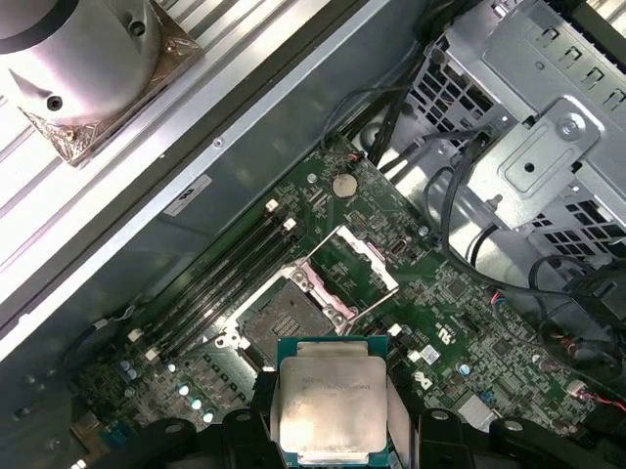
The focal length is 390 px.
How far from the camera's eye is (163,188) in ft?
0.562

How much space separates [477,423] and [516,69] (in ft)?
0.829

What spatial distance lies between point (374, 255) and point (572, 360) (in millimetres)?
187

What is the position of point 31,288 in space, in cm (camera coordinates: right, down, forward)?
(-12.2, 2.2, 16.8)

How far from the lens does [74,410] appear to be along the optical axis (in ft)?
0.953

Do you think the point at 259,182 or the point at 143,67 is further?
the point at 143,67

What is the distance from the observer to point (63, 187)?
1.148 feet

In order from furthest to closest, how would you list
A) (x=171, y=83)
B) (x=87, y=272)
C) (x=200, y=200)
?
1. (x=171, y=83)
2. (x=200, y=200)
3. (x=87, y=272)

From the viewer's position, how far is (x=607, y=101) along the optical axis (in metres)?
0.238

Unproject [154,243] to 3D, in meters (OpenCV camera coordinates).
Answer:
(-0.093, 0.003, 0.229)

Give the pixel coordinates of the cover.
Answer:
[360,261]

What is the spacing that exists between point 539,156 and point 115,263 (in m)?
0.257

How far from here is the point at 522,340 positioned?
30.3cm

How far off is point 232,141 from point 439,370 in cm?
24.3

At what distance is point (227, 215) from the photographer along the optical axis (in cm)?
29.8

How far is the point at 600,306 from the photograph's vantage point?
242 mm

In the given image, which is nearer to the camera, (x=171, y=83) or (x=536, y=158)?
(x=536, y=158)

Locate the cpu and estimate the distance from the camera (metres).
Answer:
[332, 405], 0.153 metres

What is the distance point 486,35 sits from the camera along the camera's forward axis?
24.3cm
